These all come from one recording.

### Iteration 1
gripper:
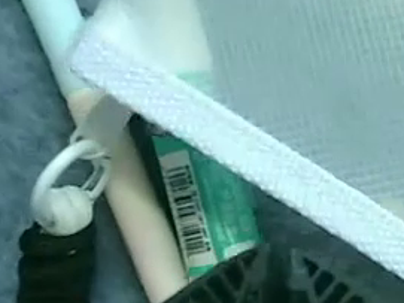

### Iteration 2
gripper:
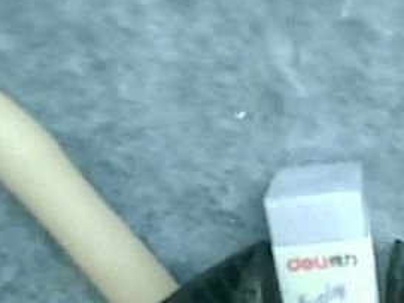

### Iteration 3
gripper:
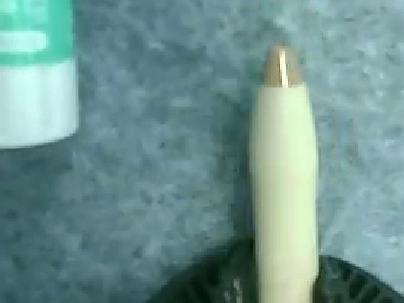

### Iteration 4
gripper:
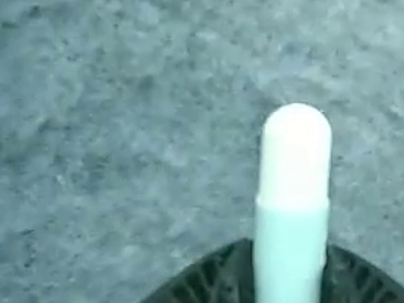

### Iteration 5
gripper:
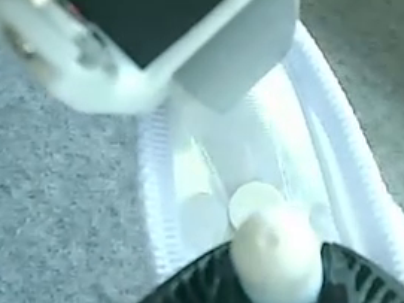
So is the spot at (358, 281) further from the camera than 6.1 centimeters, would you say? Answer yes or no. yes
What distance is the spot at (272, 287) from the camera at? 11.4 centimeters
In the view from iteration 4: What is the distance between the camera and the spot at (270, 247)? 12.4 centimeters
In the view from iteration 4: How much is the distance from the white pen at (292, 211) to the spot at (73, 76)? 6.2 centimeters
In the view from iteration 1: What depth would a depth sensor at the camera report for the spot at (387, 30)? 16.6 centimeters
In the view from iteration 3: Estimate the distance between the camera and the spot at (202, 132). 11.8 centimeters
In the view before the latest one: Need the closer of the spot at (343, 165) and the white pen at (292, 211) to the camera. the white pen at (292, 211)
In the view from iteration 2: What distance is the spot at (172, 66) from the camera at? 11.5 centimeters
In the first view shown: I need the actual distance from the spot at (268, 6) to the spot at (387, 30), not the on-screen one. 3.1 centimeters
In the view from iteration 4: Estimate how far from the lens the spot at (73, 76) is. 15.5 centimeters
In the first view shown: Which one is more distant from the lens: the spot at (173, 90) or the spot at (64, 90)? the spot at (64, 90)
